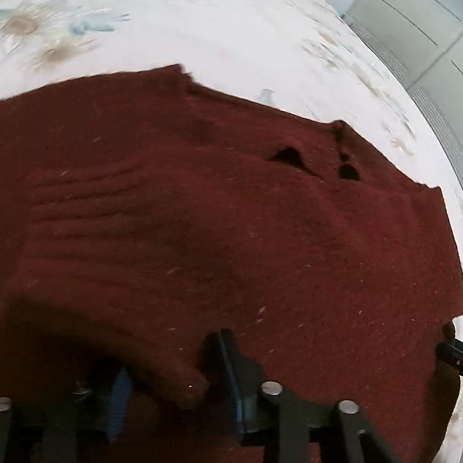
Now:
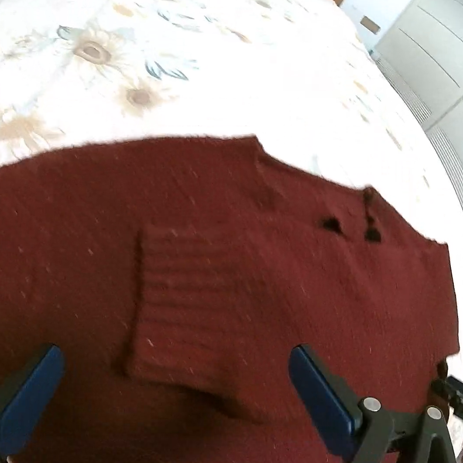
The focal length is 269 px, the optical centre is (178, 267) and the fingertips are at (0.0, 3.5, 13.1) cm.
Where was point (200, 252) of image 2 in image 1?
[95, 193]
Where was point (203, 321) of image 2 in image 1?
[105, 276]
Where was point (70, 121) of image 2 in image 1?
out of view
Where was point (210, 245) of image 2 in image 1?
[110, 183]
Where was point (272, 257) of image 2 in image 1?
[200, 194]
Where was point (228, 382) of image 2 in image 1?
[145, 352]
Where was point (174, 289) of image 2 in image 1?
[62, 237]
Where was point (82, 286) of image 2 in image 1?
out of view
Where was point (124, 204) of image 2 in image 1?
[19, 157]
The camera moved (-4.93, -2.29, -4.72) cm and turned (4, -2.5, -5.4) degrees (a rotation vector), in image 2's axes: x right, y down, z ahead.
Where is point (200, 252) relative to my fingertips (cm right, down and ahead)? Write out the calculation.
In image 1: (95, 193)
Lens distortion: small
Without the rotation = (95, 193) rotated by (-4, 2.5, 5.4) degrees = (115, 207)
Disparity in x = 115 - 200 = -85 px
Pixels from centre = 115 - 178 = -63 px
Depth = (focal length * move right - pixels from centre * move ahead) / disparity = (269 * (-4.93) - (-63) * (-4.72)) / (-85) = (-1326.17 - 297.36) / (-85) = -1623.53 / (-85) = 19.1 cm
Right of the camera = (x - centre x) * depth / focal length = (200 - 178) * 19.1 / 269 = 1.6 cm
Down from the camera = (y - centre y) * depth / focal length = (252 - 267) * 19.1 / 269 = -1.1 cm
From the fingertips = (right, down, depth) - fingertips = (1.6, -1.1, 19.1) - (0.0, 3.5, 13.1) = (1.6, -4.6, 6.0) cm
Is that point where the fingertips would close? no
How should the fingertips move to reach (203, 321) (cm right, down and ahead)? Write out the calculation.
In image 1: (105, 276)
Lens distortion: small
Without the rotation = (105, 276) rotated by (-4, 2.5, 5.4) degrees = (116, 288)
Disparity in x = 116 - 203 = -87 px
Pixels from centre = 116 - 178 = -62 px
Depth = (focal length * move right - pixels from centre * move ahead) / disparity = (269 * (-4.93) - (-62) * (-4.72)) / (-87) = (-1326.17 - 292.64) / (-87) = -1618.81 / (-87) = 18.6 cm
Right of the camera: about 1.8 cm
Down from the camera: about 3.9 cm
From the fingertips = (right, down, depth) - fingertips = (1.8, 3.9, 18.6) - (0.0, 3.5, 13.1) = (1.8, 0.4, 5.5) cm
Is that point where the fingertips would close? no
